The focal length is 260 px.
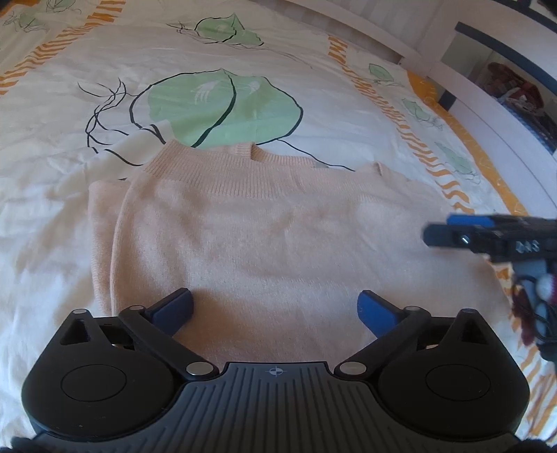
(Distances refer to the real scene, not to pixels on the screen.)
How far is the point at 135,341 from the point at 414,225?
257 mm

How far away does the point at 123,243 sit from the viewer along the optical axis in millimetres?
136

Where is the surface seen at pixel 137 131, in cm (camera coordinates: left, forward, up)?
(13.0, 20.7, 9.6)

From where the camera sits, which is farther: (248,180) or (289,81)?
(289,81)

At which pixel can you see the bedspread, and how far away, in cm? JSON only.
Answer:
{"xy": [313, 87], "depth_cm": 44.3}

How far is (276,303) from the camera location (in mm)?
149

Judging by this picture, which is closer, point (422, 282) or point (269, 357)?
point (269, 357)

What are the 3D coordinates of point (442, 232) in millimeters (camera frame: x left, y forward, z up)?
(-117, 155, 0)

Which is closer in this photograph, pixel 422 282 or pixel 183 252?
pixel 183 252

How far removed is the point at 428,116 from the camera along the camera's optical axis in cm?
70.6

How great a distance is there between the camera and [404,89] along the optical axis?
2.670 ft

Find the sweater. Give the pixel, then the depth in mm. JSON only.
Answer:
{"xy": [278, 237], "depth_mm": 180}

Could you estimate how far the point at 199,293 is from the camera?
0.136 metres

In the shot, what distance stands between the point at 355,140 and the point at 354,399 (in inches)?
13.49

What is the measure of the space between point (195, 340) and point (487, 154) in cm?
107.9

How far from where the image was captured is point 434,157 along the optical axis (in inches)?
17.96

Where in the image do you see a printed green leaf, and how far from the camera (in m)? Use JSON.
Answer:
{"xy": [226, 104], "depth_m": 0.289}

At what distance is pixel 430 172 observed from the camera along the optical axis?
1.344 ft

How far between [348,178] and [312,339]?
172mm

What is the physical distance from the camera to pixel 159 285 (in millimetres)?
131
